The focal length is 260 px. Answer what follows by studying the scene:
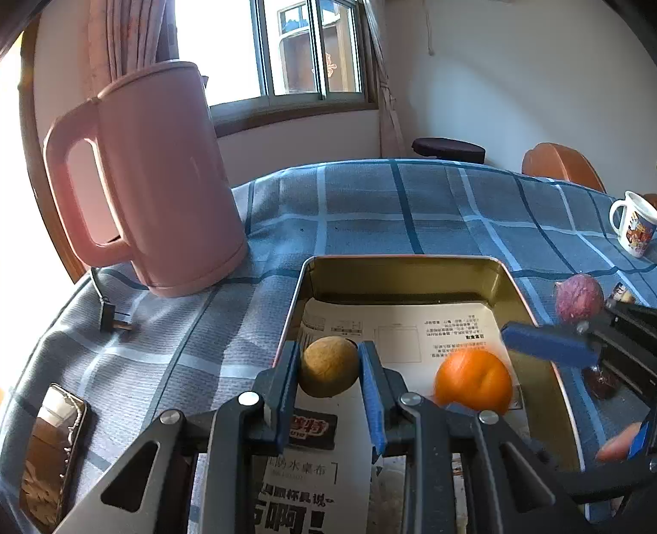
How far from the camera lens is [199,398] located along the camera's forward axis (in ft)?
0.462

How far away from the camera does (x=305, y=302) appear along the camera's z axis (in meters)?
0.187

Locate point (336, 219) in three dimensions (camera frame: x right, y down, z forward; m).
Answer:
(0.009, -0.057, 0.314)

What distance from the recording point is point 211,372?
161mm

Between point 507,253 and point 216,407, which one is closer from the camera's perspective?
point 216,407

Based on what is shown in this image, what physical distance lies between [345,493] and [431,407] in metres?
0.076

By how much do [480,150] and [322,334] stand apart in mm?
2150

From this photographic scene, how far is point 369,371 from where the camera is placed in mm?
92

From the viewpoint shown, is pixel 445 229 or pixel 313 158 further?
pixel 313 158

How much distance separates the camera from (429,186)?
1.072 ft

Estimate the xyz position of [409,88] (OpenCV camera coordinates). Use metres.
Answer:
(0.773, -1.723, 2.016)

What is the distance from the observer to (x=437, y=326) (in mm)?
181

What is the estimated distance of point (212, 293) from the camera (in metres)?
0.240

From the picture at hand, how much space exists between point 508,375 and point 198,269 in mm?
263

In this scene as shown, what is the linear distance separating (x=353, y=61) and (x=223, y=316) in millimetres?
2426

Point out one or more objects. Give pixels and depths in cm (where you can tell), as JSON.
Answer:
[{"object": "mug", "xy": [634, 223]}, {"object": "phone", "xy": [54, 452]}, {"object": "pink kettle", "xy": [153, 178], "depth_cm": 18.5}, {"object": "small brown round fruit", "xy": [329, 366], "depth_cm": 9.9}, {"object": "orange", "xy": [474, 381], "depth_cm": 10.1}, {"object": "gold tin tray", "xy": [401, 261], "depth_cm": 18.5}]

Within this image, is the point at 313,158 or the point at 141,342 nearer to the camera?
the point at 141,342

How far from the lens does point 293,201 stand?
334 millimetres
